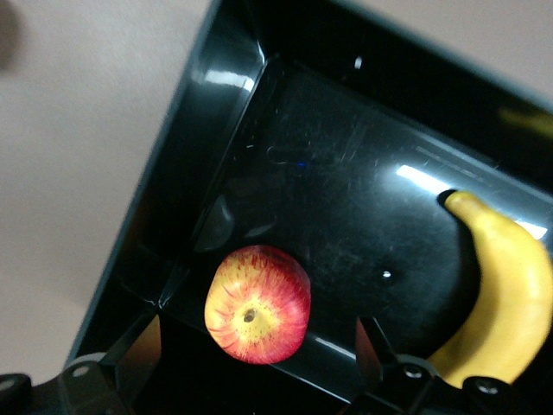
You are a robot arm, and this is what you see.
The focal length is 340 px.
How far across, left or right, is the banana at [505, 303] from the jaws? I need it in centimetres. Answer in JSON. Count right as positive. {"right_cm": 16.0}
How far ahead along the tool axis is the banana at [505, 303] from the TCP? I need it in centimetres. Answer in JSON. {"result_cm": 5.6}
